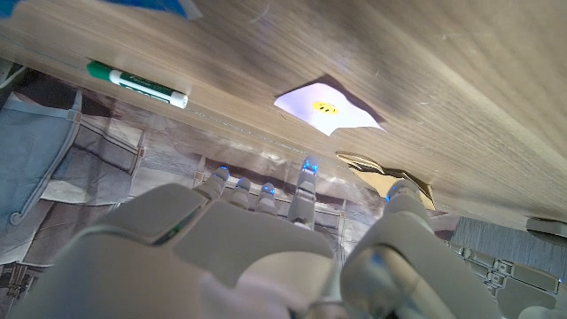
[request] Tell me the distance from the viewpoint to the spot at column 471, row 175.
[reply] About 238 millimeters from the camera.
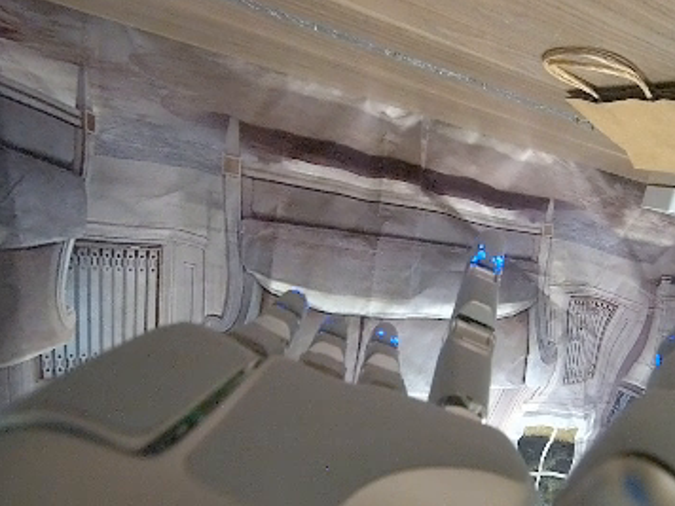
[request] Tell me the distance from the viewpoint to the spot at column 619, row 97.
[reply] About 317 millimeters from the camera.
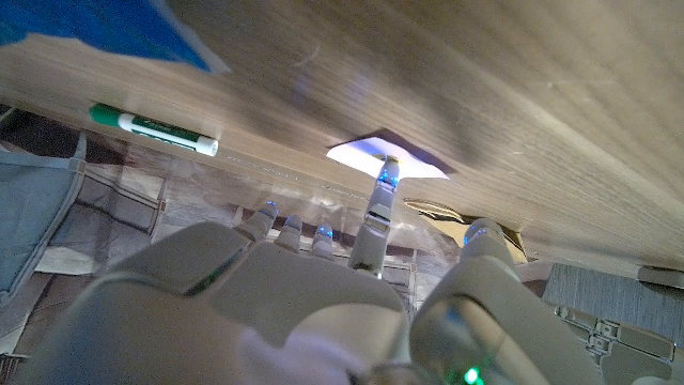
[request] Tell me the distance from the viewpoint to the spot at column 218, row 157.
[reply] About 408 millimeters from the camera.
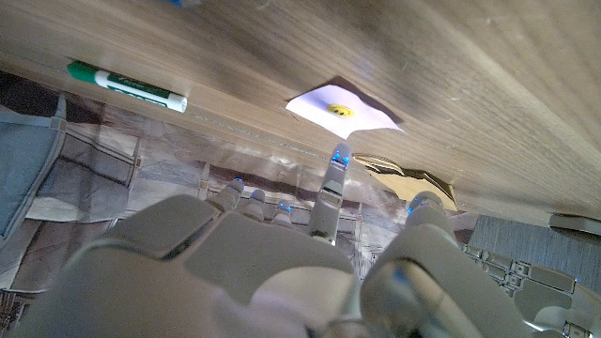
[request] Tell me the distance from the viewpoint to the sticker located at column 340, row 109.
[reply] About 172 millimeters from the camera.
